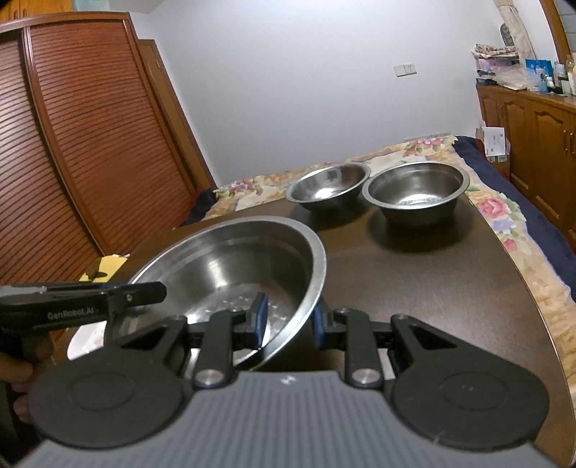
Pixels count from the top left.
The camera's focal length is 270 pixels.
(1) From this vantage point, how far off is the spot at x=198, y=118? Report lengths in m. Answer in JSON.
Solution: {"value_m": 2.224}
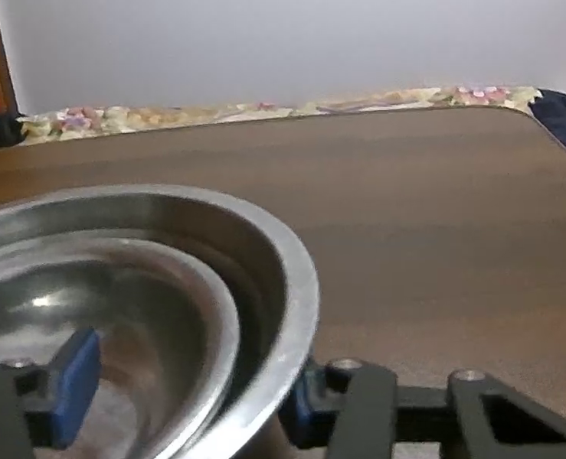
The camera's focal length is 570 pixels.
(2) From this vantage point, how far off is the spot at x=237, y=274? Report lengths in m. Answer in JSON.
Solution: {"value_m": 0.166}
